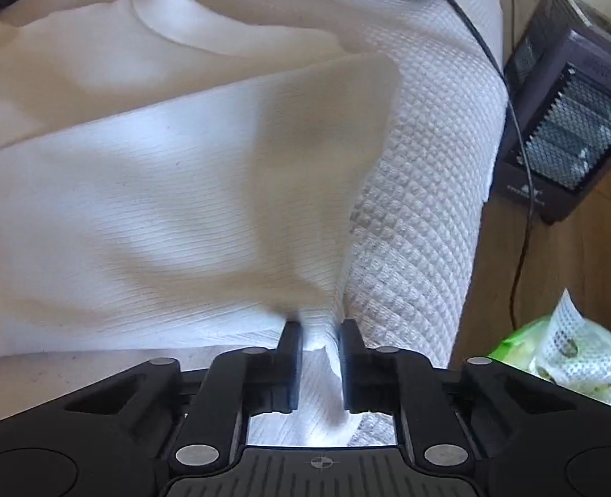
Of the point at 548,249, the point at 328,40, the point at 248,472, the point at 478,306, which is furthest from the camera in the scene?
the point at 548,249

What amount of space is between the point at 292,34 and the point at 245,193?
14.8 centimetres

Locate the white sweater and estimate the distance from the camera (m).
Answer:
(140,200), 0.155 m

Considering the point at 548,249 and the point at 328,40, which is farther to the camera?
the point at 548,249

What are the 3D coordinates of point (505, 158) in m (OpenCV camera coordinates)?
(0.393, -0.175, 0.758)

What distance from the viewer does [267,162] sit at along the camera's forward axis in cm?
16.2

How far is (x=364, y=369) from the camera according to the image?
9.3 cm

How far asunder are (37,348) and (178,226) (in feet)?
0.244

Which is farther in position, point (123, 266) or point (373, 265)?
point (373, 265)

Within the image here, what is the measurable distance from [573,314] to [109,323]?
1.203 feet

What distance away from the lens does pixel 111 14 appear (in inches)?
9.94

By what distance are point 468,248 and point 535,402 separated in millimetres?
212

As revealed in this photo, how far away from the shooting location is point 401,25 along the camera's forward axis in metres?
0.348

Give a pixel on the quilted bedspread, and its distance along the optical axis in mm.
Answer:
[430, 177], 256 mm

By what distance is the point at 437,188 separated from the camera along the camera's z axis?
0.256 m

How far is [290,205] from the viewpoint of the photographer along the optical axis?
15.8 centimetres

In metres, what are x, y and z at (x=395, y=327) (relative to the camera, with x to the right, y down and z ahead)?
(0.045, 0.040, 0.209)

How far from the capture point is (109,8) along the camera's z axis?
25.6cm

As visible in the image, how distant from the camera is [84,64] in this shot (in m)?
0.228
